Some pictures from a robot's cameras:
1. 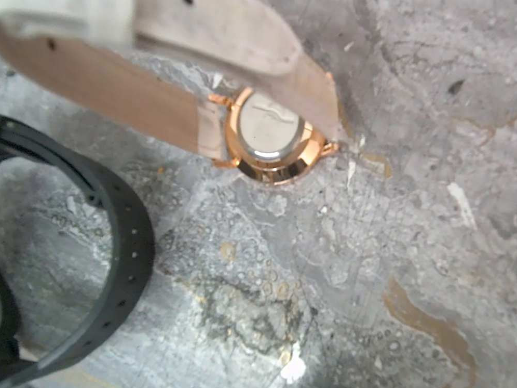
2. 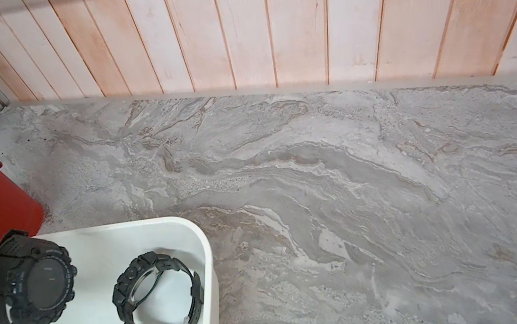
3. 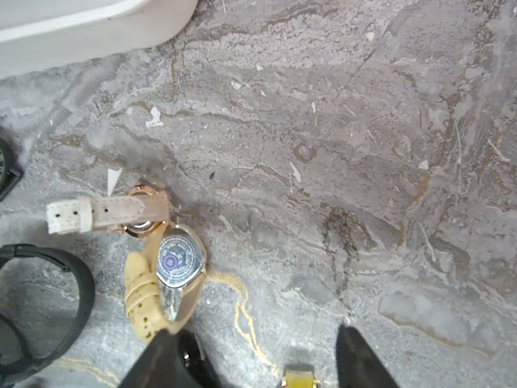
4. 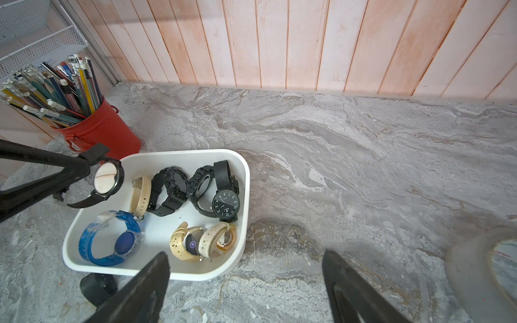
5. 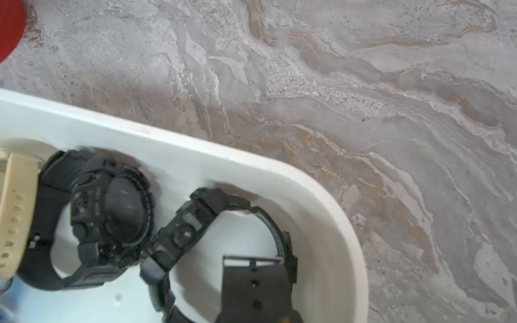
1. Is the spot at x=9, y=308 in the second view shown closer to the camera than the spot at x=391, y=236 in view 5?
No.
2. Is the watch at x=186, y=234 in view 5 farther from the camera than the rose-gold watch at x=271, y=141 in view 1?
Yes.
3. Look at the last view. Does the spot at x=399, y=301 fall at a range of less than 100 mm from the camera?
No.
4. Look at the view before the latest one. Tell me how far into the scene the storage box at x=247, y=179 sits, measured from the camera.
247 mm.
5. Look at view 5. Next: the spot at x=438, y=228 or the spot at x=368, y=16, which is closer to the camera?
The spot at x=438, y=228.
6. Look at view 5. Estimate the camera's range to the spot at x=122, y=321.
167 mm.
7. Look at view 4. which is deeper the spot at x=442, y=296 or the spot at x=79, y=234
The spot at x=79, y=234.
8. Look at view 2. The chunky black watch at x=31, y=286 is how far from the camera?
228 mm.
